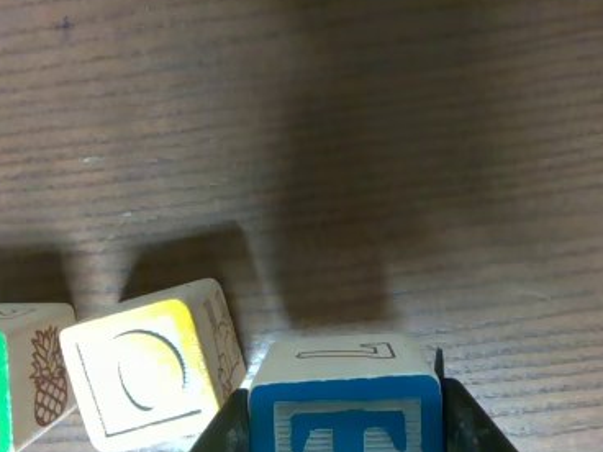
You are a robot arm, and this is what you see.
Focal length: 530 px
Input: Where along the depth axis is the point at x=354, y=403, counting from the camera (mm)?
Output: approx. 78mm
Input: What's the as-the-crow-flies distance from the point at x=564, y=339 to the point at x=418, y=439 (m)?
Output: approx. 0.079m
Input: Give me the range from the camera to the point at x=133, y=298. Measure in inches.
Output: approx. 5.5in
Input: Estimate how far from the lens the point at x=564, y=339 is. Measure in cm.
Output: approx. 13.6cm
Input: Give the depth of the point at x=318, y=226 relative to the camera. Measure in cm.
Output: approx. 14.1cm
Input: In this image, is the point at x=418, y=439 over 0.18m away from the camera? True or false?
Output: false
